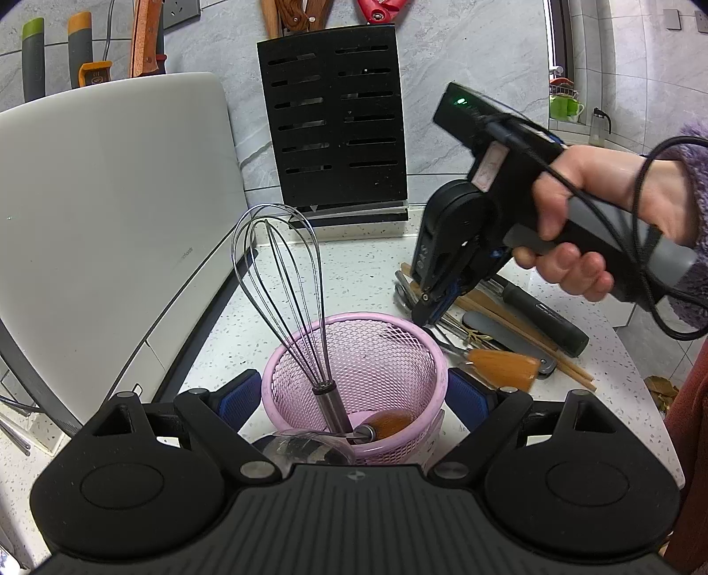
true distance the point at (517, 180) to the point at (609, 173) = 6 centimetres.
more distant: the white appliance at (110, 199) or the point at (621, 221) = The white appliance at (110, 199).
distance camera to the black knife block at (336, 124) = 35 centimetres.
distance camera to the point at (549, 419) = 8 centimetres.
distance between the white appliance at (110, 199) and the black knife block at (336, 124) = 26 centimetres.
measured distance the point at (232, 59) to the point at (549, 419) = 49 centimetres.
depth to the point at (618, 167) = 12 centimetres.
